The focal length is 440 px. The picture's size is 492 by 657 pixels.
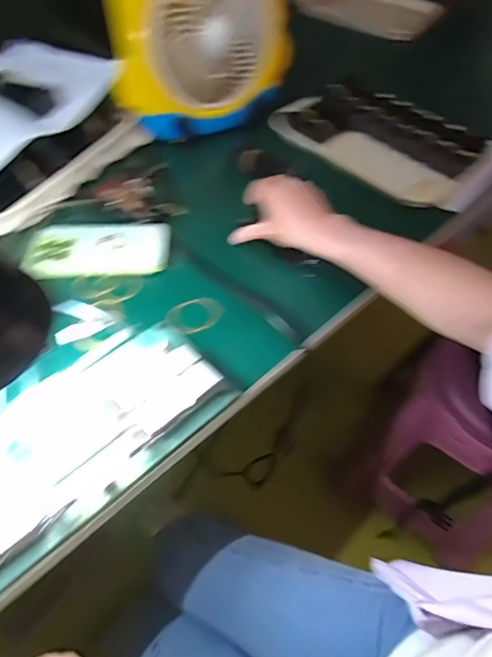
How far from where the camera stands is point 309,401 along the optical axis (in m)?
0.969

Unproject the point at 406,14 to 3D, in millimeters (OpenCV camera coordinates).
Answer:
(411, -804, 1132)

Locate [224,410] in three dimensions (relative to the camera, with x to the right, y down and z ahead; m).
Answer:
(-0.021, 0.079, 0.427)

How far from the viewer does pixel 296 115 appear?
0.697 m

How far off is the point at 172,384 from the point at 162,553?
298mm

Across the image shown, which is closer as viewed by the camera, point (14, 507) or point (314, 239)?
point (14, 507)

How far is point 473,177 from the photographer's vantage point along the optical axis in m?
0.645

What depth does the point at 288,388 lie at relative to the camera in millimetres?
975

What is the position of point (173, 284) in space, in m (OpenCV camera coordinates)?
(-0.085, -0.052, 0.521)

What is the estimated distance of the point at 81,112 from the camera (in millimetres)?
558

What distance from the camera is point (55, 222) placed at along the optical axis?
0.546 metres

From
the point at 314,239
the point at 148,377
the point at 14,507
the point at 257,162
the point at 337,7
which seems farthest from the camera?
the point at 337,7

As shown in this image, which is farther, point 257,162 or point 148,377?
point 257,162

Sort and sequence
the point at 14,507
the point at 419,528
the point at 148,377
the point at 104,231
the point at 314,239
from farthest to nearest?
the point at 419,528
the point at 104,231
the point at 314,239
the point at 148,377
the point at 14,507

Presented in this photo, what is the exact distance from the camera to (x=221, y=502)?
1.034 metres

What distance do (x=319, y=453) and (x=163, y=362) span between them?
670mm

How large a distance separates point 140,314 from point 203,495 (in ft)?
2.173

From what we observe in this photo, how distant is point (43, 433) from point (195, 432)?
0.133m

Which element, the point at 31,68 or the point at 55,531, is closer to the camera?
the point at 55,531

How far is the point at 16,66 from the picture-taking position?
0.632m

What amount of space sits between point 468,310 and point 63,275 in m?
0.427

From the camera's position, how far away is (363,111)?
72.3 centimetres
